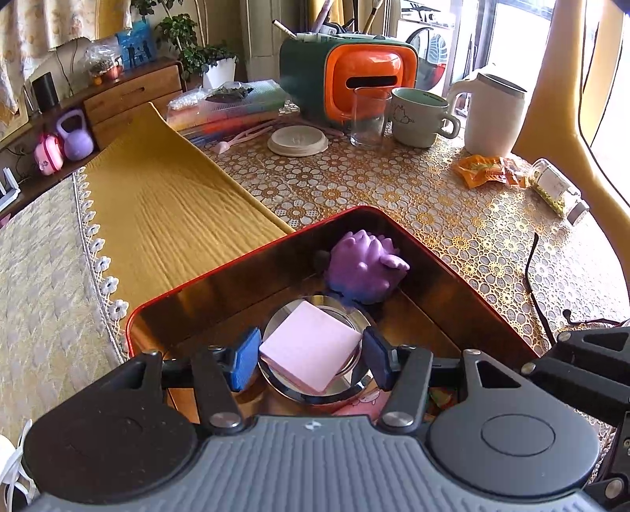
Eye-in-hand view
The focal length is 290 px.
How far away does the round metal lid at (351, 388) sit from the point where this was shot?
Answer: Approx. 15.0cm
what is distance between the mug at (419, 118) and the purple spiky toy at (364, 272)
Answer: Approx. 29.4cm
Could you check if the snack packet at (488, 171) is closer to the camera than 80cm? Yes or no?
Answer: Yes
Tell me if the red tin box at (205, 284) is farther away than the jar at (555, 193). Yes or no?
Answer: No
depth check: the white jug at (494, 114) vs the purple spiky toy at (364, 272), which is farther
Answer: The white jug
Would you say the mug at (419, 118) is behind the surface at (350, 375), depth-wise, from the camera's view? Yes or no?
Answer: Yes
